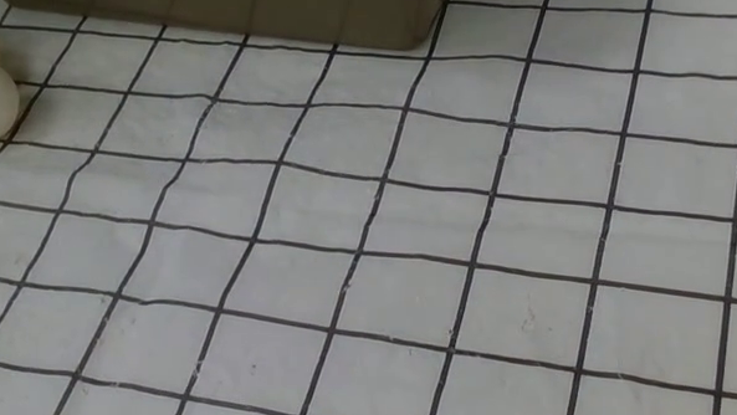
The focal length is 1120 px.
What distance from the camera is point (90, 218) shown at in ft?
1.642

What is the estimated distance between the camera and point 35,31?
0.595 meters

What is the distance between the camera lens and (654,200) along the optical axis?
18.17 inches

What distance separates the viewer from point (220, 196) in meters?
0.498

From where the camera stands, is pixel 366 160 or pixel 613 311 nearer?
pixel 613 311

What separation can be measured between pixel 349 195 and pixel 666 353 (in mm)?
149

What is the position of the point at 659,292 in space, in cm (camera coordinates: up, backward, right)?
(-3.2, -43.3, 11.0)

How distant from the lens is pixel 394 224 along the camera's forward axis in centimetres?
47.3

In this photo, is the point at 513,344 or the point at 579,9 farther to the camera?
the point at 579,9

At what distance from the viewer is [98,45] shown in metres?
0.580

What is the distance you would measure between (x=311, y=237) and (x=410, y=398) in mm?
91

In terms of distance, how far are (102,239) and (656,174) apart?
9.38 inches

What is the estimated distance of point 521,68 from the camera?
0.524m

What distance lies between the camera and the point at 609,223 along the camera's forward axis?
458mm

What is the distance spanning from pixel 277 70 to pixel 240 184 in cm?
7.4

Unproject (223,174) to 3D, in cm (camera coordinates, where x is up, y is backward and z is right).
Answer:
(1.5, -50.6, -6.6)

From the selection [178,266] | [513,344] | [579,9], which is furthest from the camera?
[579,9]

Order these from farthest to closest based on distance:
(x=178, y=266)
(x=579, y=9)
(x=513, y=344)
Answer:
1. (x=579, y=9)
2. (x=178, y=266)
3. (x=513, y=344)

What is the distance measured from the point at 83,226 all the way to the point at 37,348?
0.210 feet

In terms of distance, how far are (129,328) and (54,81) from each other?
0.555ft

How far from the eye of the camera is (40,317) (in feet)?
1.535

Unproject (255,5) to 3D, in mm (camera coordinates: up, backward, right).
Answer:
(97, -538, -54)
